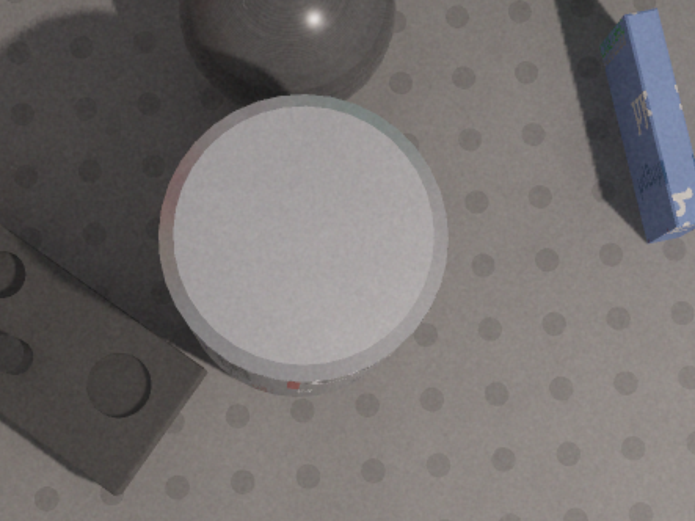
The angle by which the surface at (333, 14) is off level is 30 deg.
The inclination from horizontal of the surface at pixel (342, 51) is 49 deg.
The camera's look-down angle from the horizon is 83 deg.
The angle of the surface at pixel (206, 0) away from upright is 42 deg.
